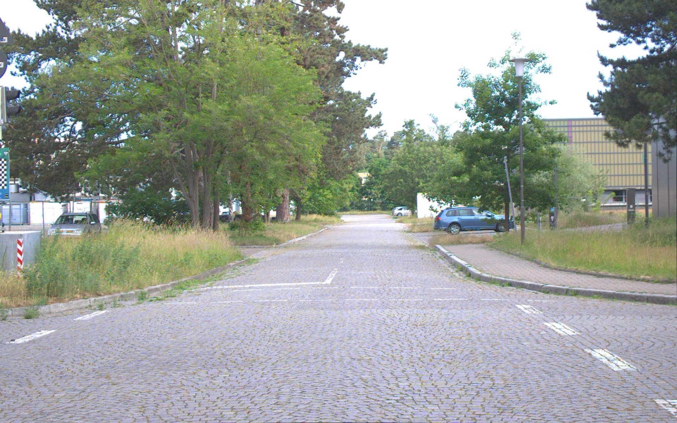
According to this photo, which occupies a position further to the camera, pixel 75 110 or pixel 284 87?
pixel 75 110

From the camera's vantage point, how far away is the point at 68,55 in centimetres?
5855

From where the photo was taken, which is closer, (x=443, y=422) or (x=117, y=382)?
(x=443, y=422)

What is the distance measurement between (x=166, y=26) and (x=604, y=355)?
39.2 metres

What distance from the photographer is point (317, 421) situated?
8.22 meters

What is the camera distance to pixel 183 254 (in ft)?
90.9

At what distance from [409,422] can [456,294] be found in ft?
40.9

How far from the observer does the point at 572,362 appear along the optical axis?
11116 millimetres

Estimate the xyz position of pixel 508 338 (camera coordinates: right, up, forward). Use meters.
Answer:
(1.89, -1.43, 13.24)

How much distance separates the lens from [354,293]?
20767 millimetres

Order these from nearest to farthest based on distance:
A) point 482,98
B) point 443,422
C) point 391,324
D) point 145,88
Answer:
point 443,422
point 391,324
point 482,98
point 145,88

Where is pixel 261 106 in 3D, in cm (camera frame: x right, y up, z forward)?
(-291, 390, 4726)

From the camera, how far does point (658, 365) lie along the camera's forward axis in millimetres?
10806

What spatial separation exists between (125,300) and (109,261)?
105 inches

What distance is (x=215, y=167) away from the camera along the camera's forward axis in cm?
5135

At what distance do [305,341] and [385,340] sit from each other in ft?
2.89

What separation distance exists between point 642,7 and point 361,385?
86.9 feet

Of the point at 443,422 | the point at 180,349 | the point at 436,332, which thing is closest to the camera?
the point at 443,422

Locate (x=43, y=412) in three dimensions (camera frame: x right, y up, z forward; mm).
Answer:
(-2152, -1505, 8896)

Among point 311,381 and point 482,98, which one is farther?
point 482,98

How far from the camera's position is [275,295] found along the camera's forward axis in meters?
20.7

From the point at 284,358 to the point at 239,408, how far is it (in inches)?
122

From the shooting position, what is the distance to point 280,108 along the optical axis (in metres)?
46.7
